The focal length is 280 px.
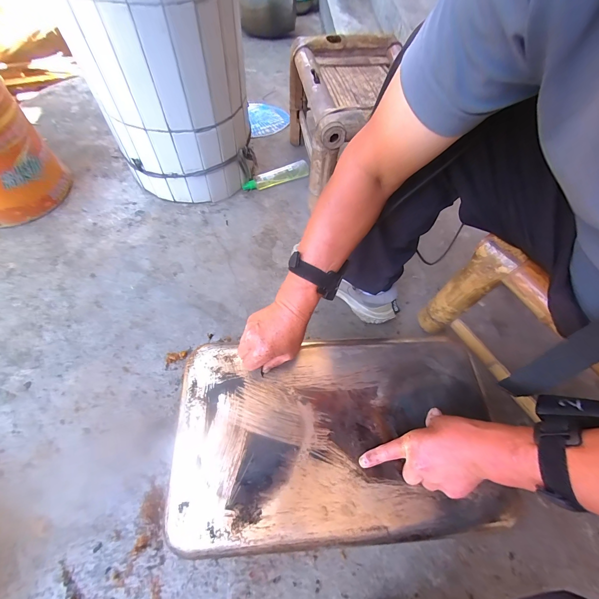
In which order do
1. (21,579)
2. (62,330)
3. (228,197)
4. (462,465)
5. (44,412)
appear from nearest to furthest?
(462,465) → (21,579) → (44,412) → (62,330) → (228,197)

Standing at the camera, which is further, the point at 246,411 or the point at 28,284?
the point at 28,284

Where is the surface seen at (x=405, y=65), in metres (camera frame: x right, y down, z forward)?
(0.092, -0.204, 0.245)

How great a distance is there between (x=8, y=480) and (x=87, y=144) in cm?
98.5

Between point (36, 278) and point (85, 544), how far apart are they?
0.599 m

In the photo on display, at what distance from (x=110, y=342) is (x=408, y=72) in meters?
0.716

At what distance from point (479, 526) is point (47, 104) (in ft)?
5.591

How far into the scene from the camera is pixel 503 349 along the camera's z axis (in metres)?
0.684

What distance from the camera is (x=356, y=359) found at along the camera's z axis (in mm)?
481

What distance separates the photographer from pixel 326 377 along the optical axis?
465 mm

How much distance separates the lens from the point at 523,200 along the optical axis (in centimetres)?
34.6

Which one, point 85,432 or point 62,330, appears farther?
point 62,330

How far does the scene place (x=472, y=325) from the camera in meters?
0.702

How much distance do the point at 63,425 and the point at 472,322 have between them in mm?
925

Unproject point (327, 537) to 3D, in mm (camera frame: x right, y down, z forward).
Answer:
(37, 312, 369)

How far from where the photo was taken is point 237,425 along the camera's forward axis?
1.379 ft

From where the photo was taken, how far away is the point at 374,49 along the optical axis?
0.722 m

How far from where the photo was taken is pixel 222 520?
36.3 centimetres

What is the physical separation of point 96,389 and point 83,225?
1.582 ft

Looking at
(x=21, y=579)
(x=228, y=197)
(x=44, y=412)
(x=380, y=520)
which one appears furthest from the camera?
(x=228, y=197)

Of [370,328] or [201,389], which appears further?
[370,328]

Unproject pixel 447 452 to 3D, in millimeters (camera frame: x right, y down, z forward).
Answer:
(186, 192, 352)

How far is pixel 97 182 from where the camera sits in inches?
34.13
